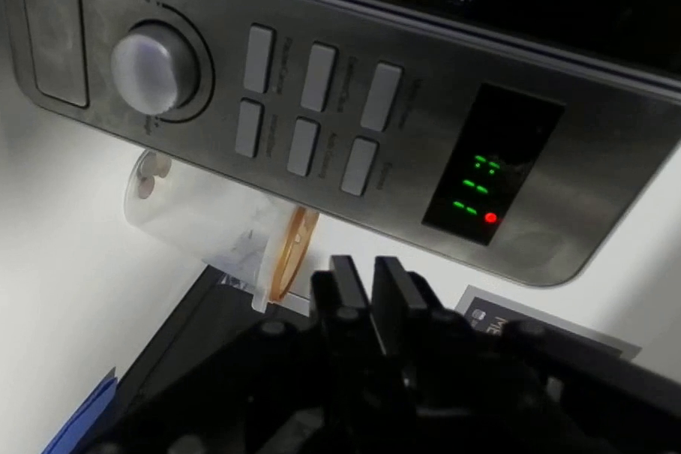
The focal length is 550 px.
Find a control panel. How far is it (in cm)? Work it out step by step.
Pixel: (346, 128)
Edges: (8, 24), (638, 193)
Apparent span = sqrt((638 - 8)^2 + (193 - 24)^2) = 652 px
Physical span ≈ 24.0 cm
Depth = focal length * physical span / apparent span = 550 * 24.0 / 652 = 20.2 cm
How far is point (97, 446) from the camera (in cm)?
8.7
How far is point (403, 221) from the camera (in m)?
0.204
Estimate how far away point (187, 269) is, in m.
0.629
